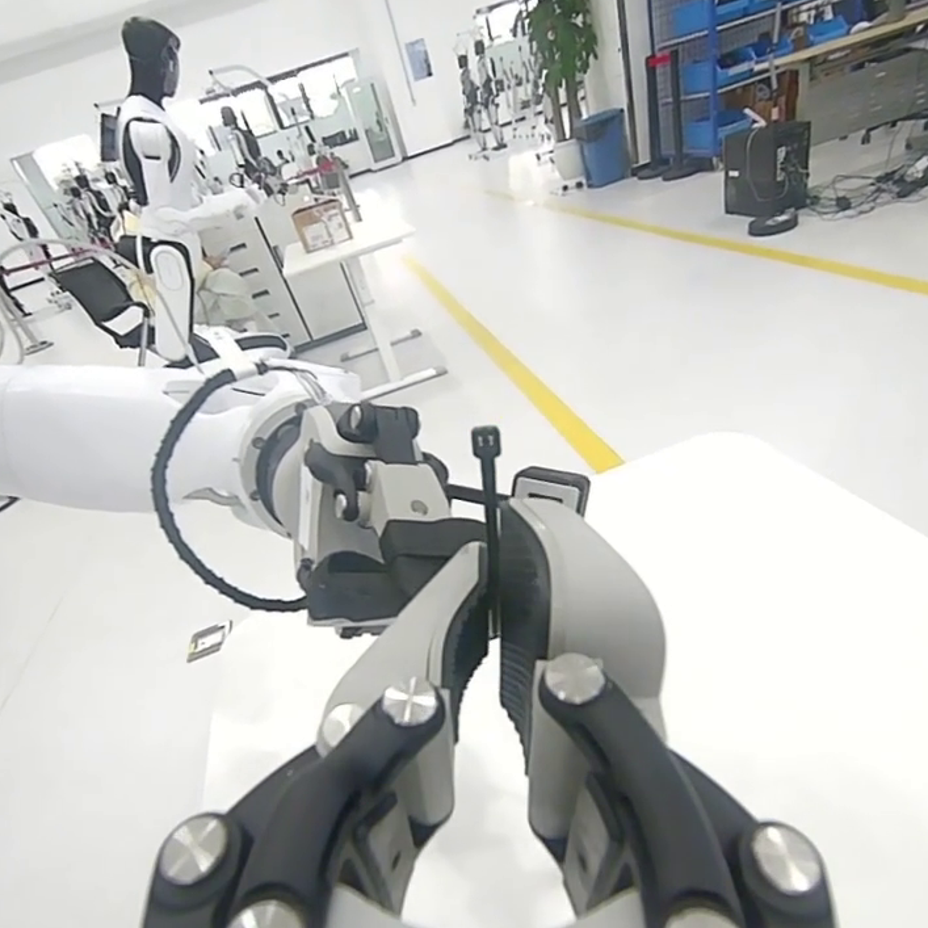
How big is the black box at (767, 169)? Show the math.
Physical size: about 43.7 cm
Endpoints: (723, 169), (807, 169)
Apparent size = 807 - 723 = 84 px
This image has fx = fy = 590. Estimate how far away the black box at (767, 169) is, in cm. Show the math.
Depth = focal length * physical size / apparent size = 590 * 43.7 / 84 = 306.9 cm
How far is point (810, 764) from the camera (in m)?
0.352
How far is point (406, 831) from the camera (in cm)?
8.4
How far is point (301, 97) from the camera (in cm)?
564.1
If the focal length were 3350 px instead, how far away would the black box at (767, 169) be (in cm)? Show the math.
Depth = focal length * physical size / apparent size = 3350 * 43.7 / 84 = 1742.8 cm
